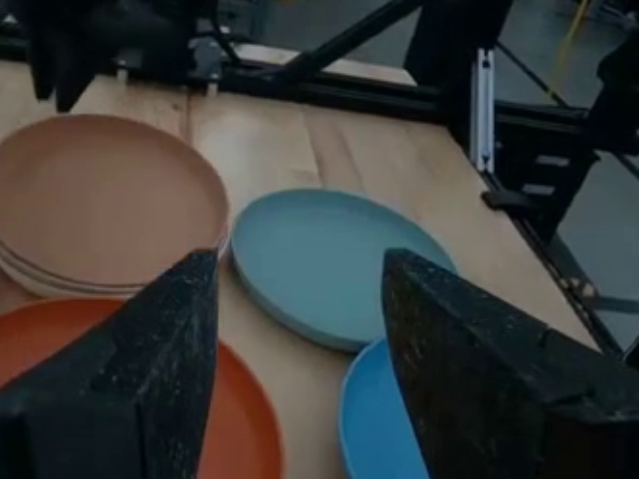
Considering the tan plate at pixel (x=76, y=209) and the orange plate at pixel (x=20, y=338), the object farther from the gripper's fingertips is the tan plate.
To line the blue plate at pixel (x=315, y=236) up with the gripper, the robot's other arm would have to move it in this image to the left.
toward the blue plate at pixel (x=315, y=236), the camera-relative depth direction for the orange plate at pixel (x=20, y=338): farther
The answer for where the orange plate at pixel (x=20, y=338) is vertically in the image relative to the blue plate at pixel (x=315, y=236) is down.
